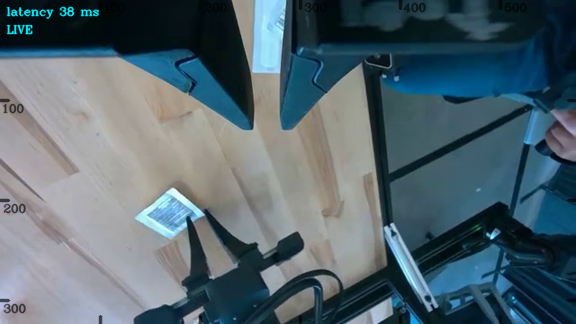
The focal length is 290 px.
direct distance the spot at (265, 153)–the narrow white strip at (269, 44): 5 in.
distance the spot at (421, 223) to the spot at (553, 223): 57 in.
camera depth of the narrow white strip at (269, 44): 11 in.
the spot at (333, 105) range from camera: 14 in.
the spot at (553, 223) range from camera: 99 in.
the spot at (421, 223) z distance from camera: 80 in.
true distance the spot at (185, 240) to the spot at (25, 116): 8 in.
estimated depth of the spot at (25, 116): 10 in.
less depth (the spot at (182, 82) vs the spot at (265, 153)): The spot at (182, 82).
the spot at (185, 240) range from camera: 14 in.
